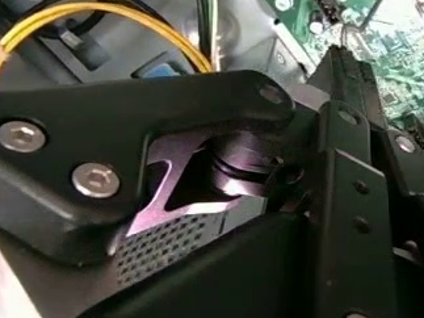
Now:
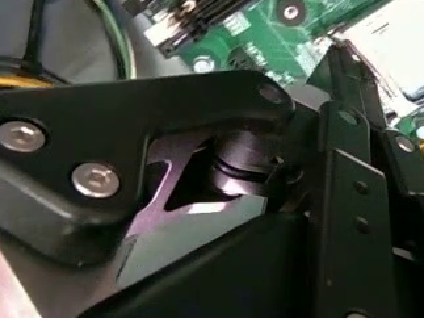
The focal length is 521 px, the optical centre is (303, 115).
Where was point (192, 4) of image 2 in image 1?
out of view
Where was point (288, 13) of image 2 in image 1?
out of view
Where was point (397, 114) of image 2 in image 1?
out of view
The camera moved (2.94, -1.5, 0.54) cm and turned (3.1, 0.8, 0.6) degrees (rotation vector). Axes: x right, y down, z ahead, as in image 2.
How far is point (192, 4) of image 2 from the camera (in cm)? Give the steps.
Same point in image 1: out of view, so can't triangulate
Depth by eye ≈ 19.7 cm
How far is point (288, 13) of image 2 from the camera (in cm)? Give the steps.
Same point in image 1: out of view, so can't triangulate
Depth by eye ≈ 20.1 cm
